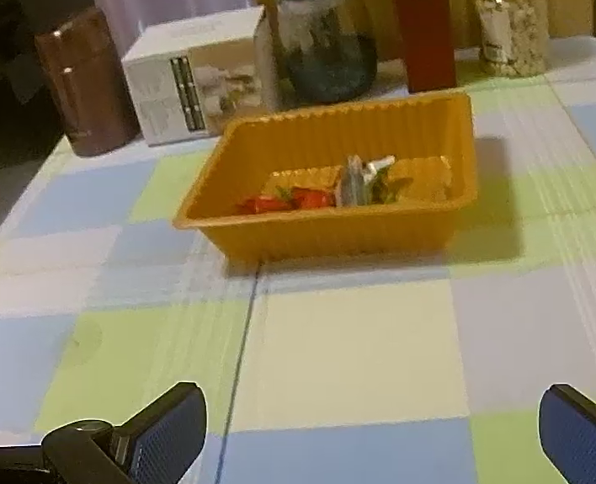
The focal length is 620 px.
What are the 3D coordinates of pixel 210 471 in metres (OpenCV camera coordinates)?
(-0.063, 0.158, 0.415)

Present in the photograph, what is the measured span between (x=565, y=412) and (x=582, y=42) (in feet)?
2.917

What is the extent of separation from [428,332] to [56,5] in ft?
3.187

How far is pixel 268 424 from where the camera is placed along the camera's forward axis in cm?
43.8

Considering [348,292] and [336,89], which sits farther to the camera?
[336,89]

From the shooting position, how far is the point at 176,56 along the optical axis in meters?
0.774

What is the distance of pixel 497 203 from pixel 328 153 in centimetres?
20.4

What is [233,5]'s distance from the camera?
168.1 centimetres

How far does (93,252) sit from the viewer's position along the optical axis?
67.7 centimetres

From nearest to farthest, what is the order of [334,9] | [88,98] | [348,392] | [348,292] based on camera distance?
1. [348,392]
2. [348,292]
3. [334,9]
4. [88,98]

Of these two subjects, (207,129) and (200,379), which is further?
(207,129)

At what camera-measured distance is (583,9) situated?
835 millimetres

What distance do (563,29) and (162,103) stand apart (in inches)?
23.47

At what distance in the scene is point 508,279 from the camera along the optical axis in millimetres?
498

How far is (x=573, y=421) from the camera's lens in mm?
104

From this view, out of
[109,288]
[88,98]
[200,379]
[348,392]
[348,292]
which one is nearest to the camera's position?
[348,392]

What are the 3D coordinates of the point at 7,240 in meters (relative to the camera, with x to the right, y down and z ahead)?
(-0.372, -0.002, 0.746)

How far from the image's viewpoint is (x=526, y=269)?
500 millimetres

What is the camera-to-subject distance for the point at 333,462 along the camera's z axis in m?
0.398

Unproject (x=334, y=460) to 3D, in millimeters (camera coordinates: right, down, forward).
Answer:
(22, 144, 400)

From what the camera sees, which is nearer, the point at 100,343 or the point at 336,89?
the point at 100,343

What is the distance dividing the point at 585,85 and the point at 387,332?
477mm

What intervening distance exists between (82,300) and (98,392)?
0.441 feet
